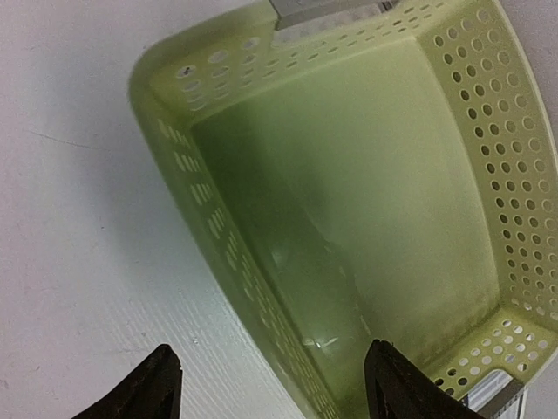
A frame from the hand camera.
How far back from the lens is the pale green basket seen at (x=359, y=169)?
(A) 105mm
(B) 198mm
B
Is the tool tip left of the pale green basket?
(A) No
(B) Yes
B
